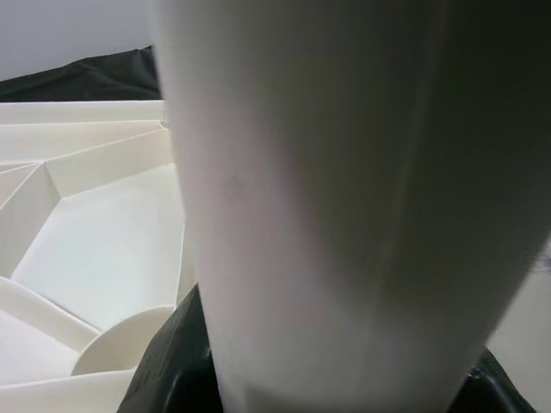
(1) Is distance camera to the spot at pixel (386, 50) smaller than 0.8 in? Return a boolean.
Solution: false
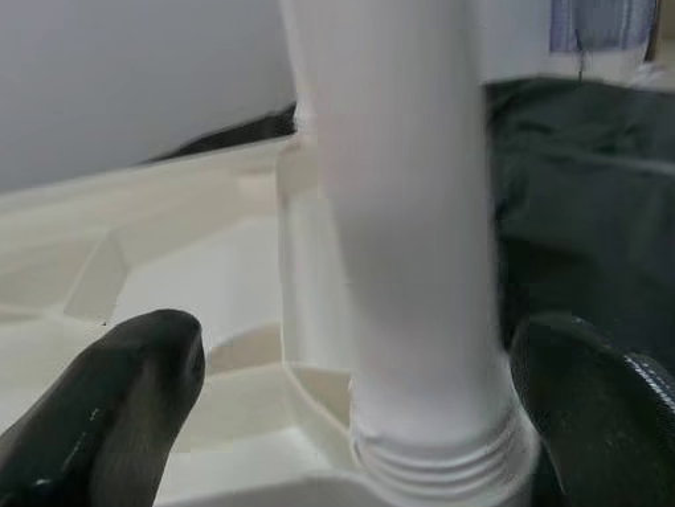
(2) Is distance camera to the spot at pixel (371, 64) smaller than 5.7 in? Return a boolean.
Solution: true
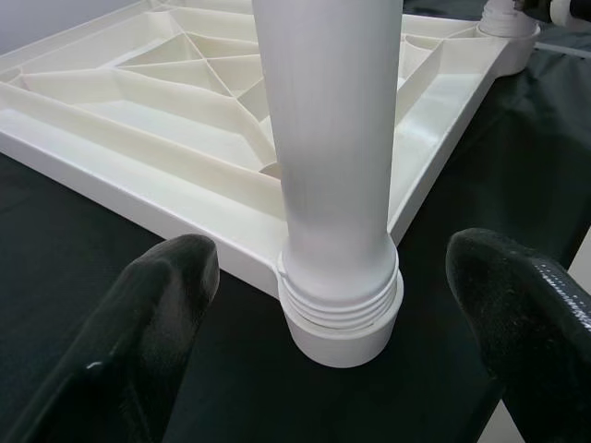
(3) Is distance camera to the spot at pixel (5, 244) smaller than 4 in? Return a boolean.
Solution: false
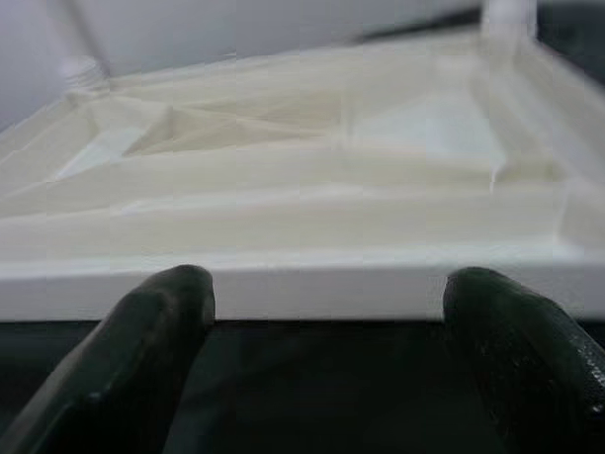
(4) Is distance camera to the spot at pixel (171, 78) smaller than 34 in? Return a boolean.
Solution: true
